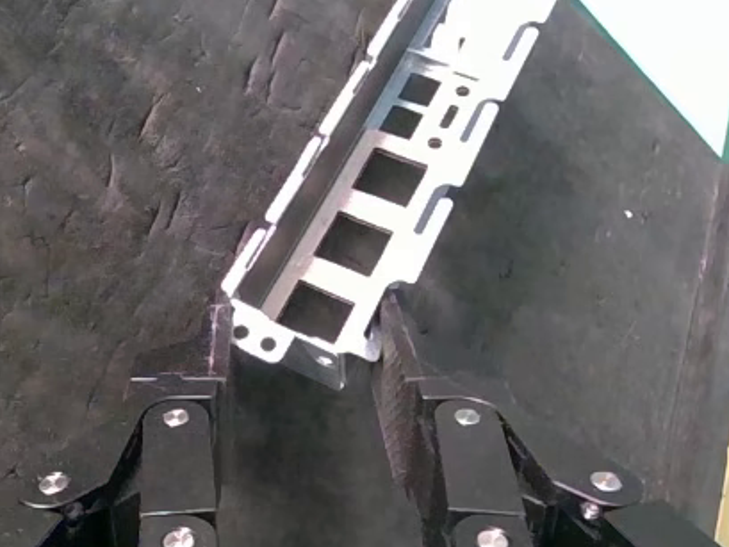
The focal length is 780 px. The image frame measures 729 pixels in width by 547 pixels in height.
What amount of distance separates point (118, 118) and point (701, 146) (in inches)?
9.12

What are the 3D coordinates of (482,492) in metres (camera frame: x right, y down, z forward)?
(0.015, 0.029, 0.102)

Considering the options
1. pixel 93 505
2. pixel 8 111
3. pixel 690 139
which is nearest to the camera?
pixel 93 505

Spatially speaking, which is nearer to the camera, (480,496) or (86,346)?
(480,496)

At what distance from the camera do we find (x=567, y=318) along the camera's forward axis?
0.250 meters

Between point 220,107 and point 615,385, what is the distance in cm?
16.0

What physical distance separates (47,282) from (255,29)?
7.9 cm

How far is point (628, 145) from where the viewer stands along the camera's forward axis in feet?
0.919

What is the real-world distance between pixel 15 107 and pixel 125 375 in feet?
0.190

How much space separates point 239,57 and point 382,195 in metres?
0.046

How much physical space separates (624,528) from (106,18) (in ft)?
0.446

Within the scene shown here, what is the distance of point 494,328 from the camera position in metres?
0.230

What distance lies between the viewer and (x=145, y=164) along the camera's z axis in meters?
0.164

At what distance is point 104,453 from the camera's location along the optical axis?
10.6 cm

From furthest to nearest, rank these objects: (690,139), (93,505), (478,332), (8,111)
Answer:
(690,139), (478,332), (8,111), (93,505)

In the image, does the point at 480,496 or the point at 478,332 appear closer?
the point at 480,496

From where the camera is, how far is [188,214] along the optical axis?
0.169 meters

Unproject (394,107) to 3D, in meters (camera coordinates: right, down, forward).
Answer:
(0.007, -0.040, 0.192)

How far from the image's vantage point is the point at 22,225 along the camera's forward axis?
0.476 ft

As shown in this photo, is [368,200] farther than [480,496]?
Yes

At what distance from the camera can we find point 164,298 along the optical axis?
164 millimetres

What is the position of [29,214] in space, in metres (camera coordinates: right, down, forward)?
(-0.066, -0.012, 0.146)

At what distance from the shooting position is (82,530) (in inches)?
3.79
